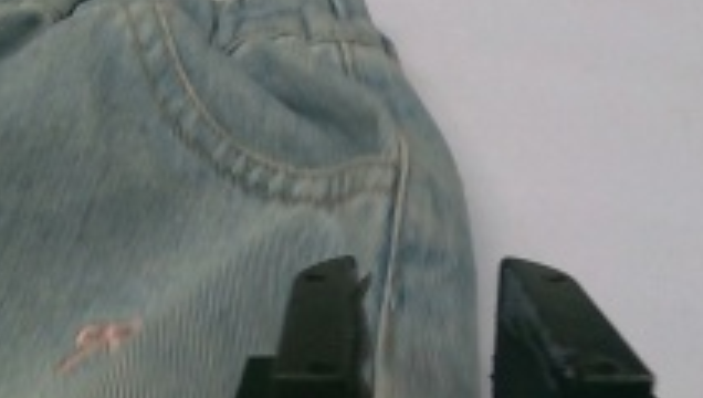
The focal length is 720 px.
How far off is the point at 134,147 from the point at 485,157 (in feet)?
0.33

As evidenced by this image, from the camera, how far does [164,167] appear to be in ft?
0.63

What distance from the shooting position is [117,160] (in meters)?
0.19

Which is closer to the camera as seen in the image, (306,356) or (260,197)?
(306,356)

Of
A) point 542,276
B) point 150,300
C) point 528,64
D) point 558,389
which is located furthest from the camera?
point 528,64

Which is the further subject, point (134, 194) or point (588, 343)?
point (134, 194)

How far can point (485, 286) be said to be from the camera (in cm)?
18.2

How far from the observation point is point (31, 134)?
0.645 feet

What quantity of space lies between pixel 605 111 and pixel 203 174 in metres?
0.13

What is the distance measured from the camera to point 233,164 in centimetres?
19.2

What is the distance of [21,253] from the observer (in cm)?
17.8

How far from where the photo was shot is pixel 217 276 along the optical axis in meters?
0.16

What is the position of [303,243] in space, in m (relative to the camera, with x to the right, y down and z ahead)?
(-0.011, 0.011, 0.169)

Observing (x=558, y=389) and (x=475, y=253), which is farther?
(x=475, y=253)

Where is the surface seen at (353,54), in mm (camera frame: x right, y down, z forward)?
(1, -43, 222)

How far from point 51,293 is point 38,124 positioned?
5.0cm

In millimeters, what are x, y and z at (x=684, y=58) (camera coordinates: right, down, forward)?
(115, -48, 251)

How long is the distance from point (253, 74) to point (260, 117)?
0.84 inches

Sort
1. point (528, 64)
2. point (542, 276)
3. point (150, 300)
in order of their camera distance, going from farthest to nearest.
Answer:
1. point (528, 64)
2. point (150, 300)
3. point (542, 276)

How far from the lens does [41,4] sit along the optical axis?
8.82 inches

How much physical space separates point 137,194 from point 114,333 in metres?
0.04

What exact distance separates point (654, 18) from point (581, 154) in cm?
8.3

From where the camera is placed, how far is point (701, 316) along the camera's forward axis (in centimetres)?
17.6
